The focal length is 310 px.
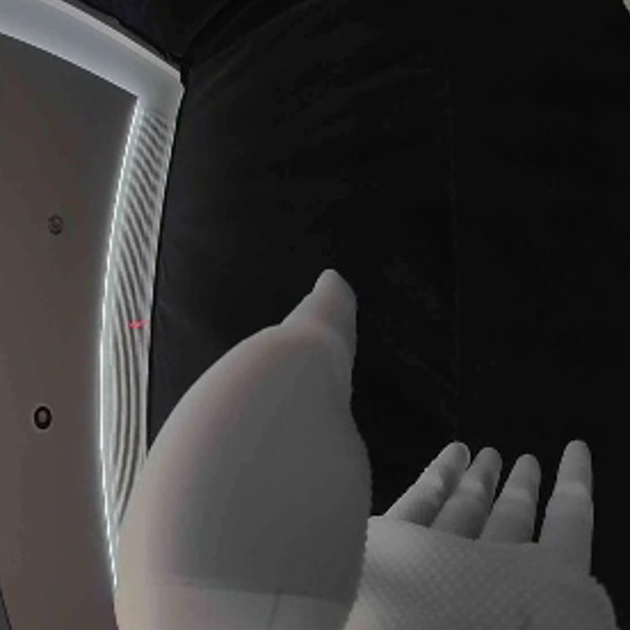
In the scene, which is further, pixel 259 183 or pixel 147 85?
pixel 147 85

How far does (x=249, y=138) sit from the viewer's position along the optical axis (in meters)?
0.947

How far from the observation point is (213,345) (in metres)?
0.951

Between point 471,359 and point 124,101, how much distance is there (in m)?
1.458

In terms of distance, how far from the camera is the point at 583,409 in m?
0.381

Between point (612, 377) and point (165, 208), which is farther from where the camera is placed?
point (165, 208)

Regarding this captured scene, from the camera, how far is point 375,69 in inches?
27.16

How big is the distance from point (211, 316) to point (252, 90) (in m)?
0.623

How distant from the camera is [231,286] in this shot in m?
0.923

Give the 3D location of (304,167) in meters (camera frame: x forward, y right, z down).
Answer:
(0.793, -0.031, -0.311)

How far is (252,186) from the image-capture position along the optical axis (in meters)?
0.912

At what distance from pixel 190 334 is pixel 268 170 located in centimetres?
50.9

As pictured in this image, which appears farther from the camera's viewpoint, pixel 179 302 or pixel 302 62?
pixel 179 302

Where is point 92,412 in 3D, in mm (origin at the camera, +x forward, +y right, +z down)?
(1088, -930, 290)

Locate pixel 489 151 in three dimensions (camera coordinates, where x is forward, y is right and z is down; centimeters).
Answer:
(51.8, 33.0, -26.5)

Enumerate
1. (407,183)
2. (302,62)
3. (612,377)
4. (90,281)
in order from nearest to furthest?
1. (612,377)
2. (407,183)
3. (302,62)
4. (90,281)

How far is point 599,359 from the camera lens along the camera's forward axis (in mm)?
373

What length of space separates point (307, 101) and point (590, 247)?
0.749 m

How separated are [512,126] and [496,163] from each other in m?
0.074

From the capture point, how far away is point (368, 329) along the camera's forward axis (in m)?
0.640

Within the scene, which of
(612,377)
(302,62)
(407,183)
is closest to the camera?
(612,377)

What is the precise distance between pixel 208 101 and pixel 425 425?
4.016 feet

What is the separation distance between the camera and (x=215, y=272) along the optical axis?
97.7 cm
